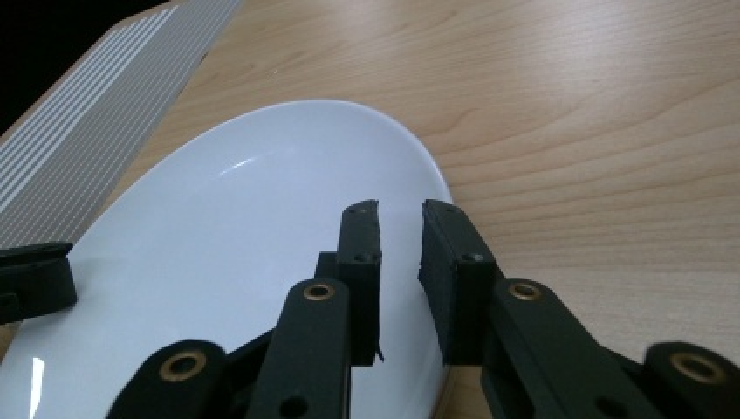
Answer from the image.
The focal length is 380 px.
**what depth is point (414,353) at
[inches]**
4 inches

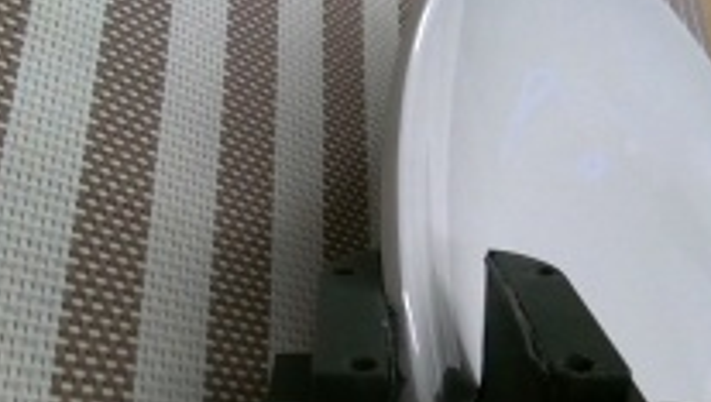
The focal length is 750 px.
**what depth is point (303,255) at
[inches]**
5 inches

